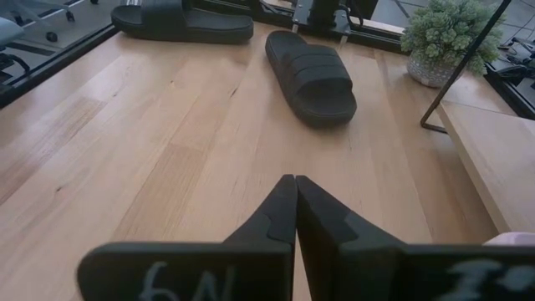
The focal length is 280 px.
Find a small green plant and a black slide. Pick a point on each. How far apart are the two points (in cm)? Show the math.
Small green plant: pixel (448, 23), depth ≈ 40.5 cm
Black slide: pixel (307, 65), depth ≈ 36.0 cm
Difference in the image plane ≈ 23.2 cm
Depth difference = 40.5 - 36.0 = 4.5 cm
Total distance = sqrt(difference in the image plane^2 + depth difference^2) = sqrt(23.2^2 + 4.5^2) = 23.6 cm
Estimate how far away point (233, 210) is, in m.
0.255
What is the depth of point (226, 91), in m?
0.382
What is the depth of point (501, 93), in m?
0.519
